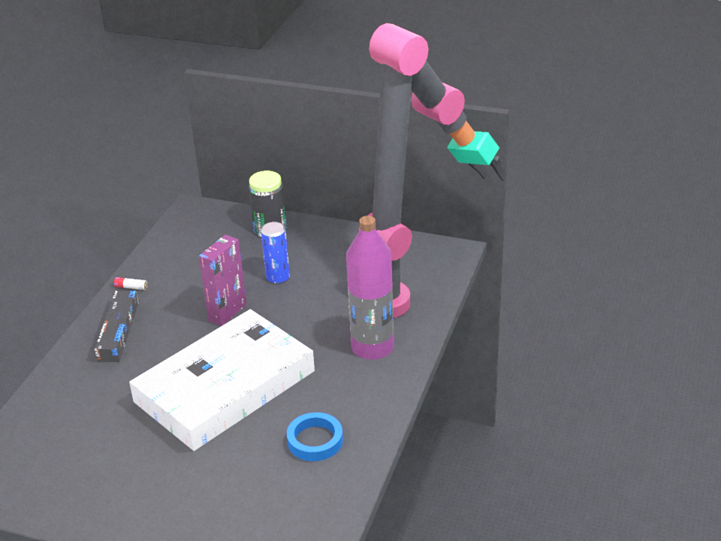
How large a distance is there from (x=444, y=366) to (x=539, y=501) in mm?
430

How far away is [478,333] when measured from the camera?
9.698ft

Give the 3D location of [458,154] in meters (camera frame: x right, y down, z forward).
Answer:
(0.211, -0.250, 2.463)

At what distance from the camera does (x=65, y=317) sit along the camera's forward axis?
11.788ft

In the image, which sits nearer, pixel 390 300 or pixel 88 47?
pixel 390 300

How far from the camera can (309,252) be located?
8.599 ft

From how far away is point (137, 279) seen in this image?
8.293 feet

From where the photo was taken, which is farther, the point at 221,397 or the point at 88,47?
the point at 88,47

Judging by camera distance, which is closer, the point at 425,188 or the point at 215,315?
the point at 215,315

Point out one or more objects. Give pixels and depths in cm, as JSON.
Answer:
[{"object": "box", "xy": [221, 378], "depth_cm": 220.5}, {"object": "jar", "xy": [266, 200], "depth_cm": 260.2}]

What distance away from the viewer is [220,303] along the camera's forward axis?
2387mm

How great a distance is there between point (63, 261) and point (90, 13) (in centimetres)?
202.3

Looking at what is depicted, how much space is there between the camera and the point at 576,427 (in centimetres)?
312.2

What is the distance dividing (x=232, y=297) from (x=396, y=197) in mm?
424

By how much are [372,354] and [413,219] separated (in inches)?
23.31

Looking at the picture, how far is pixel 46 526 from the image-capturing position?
1.996m

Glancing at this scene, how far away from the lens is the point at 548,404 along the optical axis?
3.196m

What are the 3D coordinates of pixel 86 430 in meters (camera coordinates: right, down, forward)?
(-0.523, 0.305, 2.183)
